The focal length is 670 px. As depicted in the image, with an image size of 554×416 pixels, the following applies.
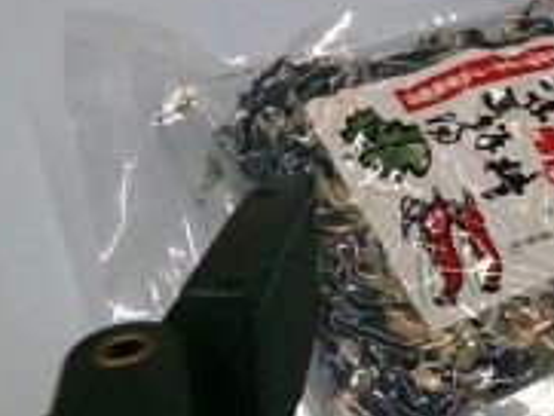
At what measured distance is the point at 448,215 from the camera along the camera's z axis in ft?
0.70

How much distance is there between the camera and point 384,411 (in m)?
0.18

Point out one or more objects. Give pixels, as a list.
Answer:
- clear packet (475, 188)

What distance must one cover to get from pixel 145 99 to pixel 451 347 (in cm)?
13.5

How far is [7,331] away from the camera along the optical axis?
224mm

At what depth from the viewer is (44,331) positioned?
22.2cm

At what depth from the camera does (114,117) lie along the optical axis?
0.783 ft

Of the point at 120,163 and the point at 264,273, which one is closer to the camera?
the point at 264,273

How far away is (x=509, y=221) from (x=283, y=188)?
0.13 m

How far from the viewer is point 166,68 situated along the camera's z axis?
0.820ft

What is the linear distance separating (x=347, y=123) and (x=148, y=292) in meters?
0.09

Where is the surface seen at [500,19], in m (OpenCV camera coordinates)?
(0.097, -0.082, 0.275)

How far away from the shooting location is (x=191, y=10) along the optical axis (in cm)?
31.1

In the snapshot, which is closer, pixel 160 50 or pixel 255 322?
pixel 255 322

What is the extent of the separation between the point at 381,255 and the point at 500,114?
77 mm

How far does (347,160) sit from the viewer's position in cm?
23.0

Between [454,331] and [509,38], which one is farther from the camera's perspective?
[509,38]

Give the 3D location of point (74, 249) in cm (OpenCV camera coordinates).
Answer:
(-6.4, 1.3, 23.9)
